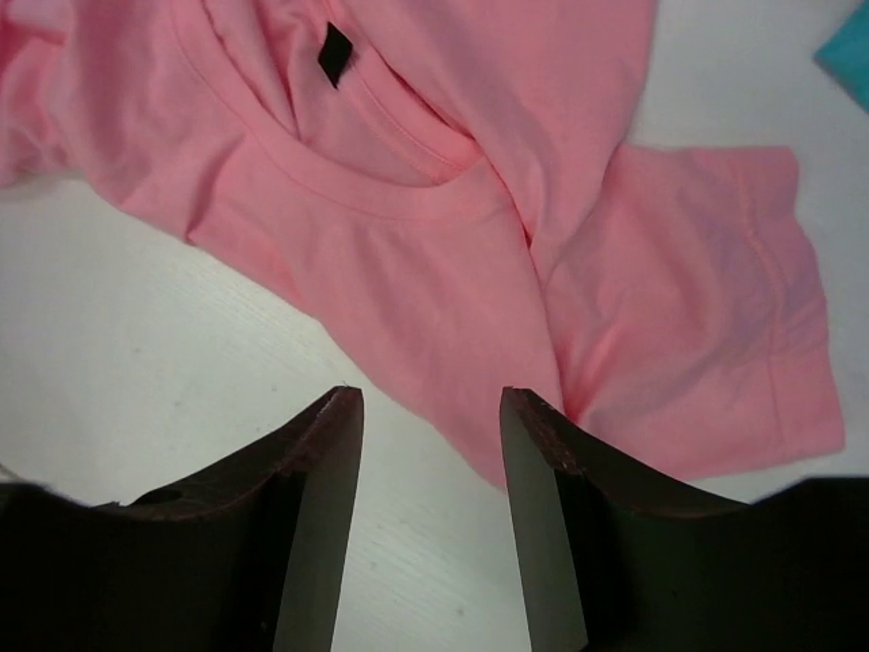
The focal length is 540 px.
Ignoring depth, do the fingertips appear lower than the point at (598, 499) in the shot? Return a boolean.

false

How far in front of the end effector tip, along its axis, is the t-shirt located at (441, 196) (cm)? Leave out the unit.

11.9

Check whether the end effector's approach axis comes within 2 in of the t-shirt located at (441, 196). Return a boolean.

true

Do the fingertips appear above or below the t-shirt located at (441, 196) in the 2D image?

below

